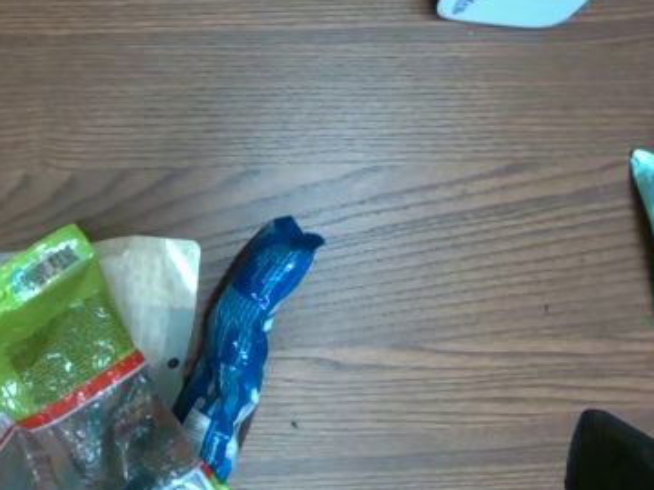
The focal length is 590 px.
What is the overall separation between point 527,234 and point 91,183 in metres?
0.293

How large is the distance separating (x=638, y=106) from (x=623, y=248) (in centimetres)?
9.9

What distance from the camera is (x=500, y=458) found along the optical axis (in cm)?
41.7

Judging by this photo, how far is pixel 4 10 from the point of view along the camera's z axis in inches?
14.06

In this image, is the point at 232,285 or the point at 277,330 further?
the point at 277,330

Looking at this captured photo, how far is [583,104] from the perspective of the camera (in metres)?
0.425

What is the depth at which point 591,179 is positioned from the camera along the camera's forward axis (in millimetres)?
426

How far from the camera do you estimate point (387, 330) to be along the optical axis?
0.402 meters

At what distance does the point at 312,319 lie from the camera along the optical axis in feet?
1.291

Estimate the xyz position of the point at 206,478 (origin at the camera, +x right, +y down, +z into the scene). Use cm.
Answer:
(-6.8, 13.0, 32.6)

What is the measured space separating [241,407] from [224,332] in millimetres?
45

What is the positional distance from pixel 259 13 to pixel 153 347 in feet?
0.752

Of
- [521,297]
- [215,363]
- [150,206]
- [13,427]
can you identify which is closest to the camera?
[13,427]

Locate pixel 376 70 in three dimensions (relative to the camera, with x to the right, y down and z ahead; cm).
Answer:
(3.2, -11.7, 40.0)

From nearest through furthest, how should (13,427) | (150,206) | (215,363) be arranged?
1. (13,427)
2. (215,363)
3. (150,206)

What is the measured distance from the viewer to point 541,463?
1.383ft

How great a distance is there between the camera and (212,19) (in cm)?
38.1

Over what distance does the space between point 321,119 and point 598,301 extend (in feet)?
0.748

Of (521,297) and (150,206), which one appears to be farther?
(521,297)

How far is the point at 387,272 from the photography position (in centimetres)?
40.2

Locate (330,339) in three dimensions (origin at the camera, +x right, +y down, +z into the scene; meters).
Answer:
(0.001, 0.062, 0.396)

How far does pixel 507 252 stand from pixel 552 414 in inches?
4.54

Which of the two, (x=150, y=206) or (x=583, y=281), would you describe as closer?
(x=150, y=206)
